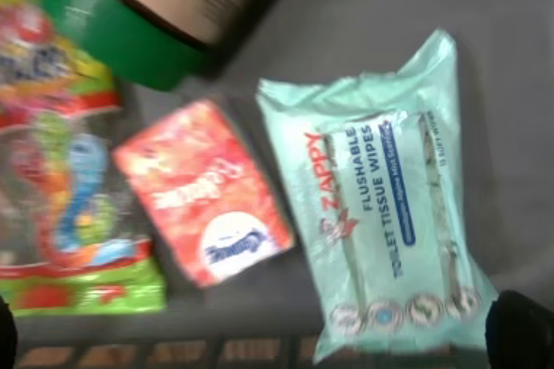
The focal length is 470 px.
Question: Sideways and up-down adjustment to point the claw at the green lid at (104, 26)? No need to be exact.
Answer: 50 millimeters left and 40 millimeters up, roughly.

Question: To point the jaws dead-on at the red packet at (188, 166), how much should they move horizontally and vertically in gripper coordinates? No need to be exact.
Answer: You'd move 27 millimeters left and 23 millimeters down.

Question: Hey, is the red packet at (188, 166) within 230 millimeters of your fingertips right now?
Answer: Yes.

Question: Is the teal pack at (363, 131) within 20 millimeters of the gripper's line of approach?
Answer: No.

